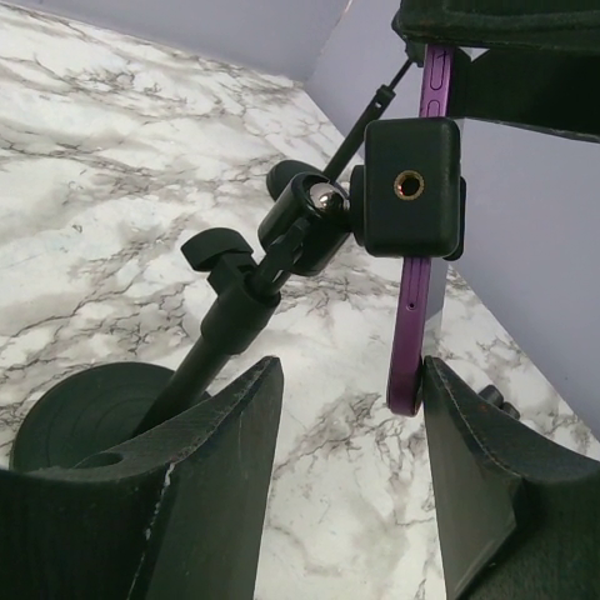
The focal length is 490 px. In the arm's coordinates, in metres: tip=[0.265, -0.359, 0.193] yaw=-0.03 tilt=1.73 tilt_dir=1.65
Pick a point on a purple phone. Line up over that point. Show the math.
Purple phone: at (410, 324)
Going straight down, the gripper lands at: (153, 573)
Offset right in the picture ≈ 0.005 m
Offset up in the picture ≈ 0.003 m
Picture right, in the arm's axes = (cos(yaw), sin(yaw)) = (cos(-0.03), sin(-0.03)) = (1.000, -0.030)
Picture up, in the arm's axes = (-sin(yaw), cos(yaw)) = (0.030, 1.000)
Move = offset right * picture right + offset up * picture up = 0.005 * (1.000, -0.030) + 0.003 * (0.030, 1.000) = (0.005, 0.003) m
Target = tip + move = (0.265, -0.359) + (0.005, 0.003) = (0.270, -0.356) m
Distance to move = sqrt(0.005^2 + 0.003^2) = 0.006 m
Already lined up (within 0.02 m)? 0.006 < 0.02, so yes
